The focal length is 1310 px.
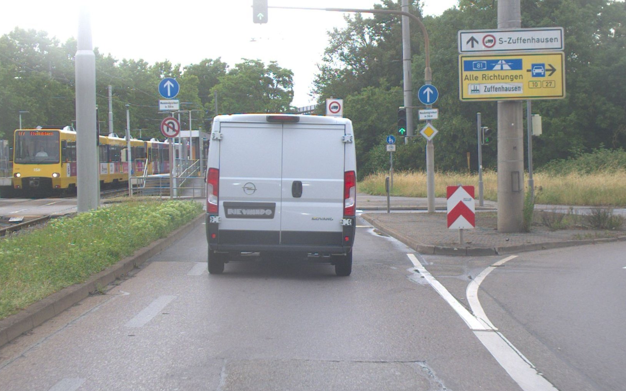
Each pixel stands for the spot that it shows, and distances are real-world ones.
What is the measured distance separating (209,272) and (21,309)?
19.9 ft

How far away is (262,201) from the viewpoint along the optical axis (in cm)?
1696

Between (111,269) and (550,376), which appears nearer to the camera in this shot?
(550,376)

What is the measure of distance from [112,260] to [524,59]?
45.2ft

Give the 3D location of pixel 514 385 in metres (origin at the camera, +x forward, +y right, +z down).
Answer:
(9.14, 1.40, 1.31)

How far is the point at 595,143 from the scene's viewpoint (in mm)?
69167

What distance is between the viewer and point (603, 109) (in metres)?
69.9

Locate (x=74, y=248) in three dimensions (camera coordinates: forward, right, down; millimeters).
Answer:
(19012, -3466, 761)

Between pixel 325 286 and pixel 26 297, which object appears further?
pixel 325 286

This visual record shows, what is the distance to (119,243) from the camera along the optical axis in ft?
61.7

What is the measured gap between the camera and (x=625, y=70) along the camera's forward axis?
227 ft

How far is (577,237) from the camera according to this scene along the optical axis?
26.2m

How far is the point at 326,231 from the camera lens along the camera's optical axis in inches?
669

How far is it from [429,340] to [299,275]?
259 inches

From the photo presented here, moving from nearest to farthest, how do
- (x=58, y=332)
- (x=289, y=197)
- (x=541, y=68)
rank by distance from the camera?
(x=58, y=332)
(x=289, y=197)
(x=541, y=68)

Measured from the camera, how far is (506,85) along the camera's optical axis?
28260 mm

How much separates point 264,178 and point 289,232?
78cm

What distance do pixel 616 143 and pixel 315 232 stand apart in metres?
56.1

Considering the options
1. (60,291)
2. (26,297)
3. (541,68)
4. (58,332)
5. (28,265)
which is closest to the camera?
(58,332)

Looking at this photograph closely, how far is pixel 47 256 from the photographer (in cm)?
1663

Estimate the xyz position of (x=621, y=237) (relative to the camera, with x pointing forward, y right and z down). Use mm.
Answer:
(27482, 6419, 873)

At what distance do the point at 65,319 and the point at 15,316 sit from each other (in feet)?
3.61

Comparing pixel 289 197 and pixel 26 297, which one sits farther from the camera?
pixel 289 197
